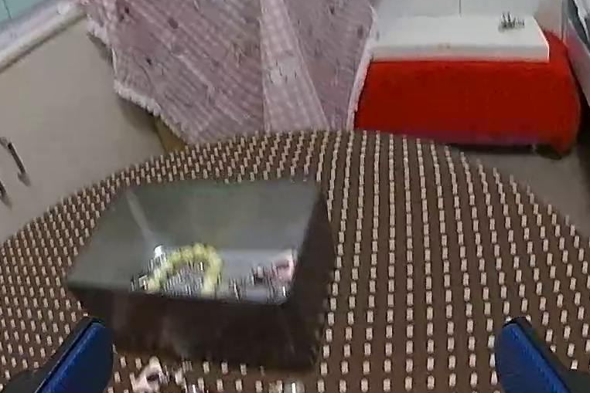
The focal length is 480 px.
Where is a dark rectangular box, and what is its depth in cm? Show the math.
Location: (254, 220)
Edges: (192, 360), (209, 181)
Span in the image = √((209 - 192)² + (360 - 181)²) = 180 px
Real span ≈ 11.1 cm
Depth = focal length · real span / span in the image = 480 · 11.1 / 180 = 29.6 cm
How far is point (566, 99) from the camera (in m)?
1.25
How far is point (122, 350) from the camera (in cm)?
28.6
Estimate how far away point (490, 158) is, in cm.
146.1
